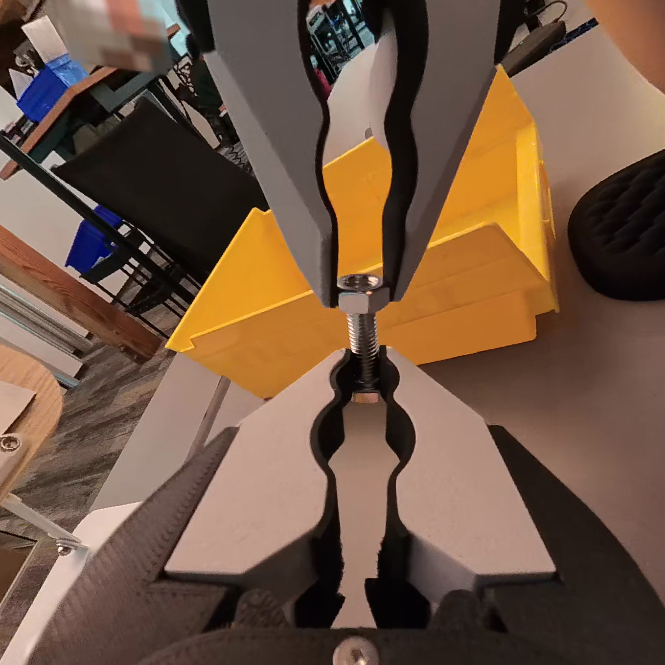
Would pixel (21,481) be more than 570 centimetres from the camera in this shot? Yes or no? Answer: no
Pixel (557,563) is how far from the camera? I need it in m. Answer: 0.057 metres
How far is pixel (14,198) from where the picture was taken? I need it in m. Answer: 4.671 metres
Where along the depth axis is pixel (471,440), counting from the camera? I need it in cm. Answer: 8.5 centimetres
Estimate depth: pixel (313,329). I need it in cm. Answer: 28.6 centimetres
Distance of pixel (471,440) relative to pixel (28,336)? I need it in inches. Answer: 176.7 inches
